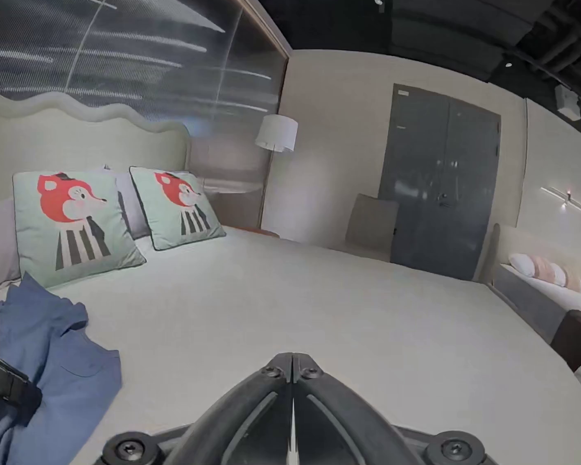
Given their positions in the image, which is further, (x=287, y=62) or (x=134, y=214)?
(x=287, y=62)

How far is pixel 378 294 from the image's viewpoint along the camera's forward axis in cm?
70.9

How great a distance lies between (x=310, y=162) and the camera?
2.723m

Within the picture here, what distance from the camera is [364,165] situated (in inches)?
100.19

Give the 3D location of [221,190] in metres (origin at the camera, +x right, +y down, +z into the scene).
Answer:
(-0.617, -0.383, 2.012)

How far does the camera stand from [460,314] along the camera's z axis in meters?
0.602

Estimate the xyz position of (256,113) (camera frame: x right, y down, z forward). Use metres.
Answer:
(-0.372, -1.292, 2.319)

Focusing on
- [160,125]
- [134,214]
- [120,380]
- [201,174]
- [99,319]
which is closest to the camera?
[120,380]

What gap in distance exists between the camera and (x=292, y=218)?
285.8cm

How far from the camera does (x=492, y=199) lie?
2.081 m

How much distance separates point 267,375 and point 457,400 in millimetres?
418

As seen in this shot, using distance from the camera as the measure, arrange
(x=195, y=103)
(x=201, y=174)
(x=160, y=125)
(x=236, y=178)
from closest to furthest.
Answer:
1. (x=160, y=125)
2. (x=195, y=103)
3. (x=201, y=174)
4. (x=236, y=178)

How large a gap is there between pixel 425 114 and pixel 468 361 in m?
2.779

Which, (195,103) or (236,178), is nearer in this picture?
(195,103)

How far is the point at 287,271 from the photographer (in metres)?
0.807

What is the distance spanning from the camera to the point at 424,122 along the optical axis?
2.247 m

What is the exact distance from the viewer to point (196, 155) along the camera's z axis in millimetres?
1615

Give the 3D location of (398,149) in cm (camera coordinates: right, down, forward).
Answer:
(122.5, -97.4, 239.7)

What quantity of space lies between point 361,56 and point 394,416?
3.367 metres

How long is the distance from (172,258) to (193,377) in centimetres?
55.1

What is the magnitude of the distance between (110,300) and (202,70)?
1.712 m

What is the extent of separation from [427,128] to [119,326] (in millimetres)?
3039

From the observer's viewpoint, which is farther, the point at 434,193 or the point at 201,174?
the point at 434,193
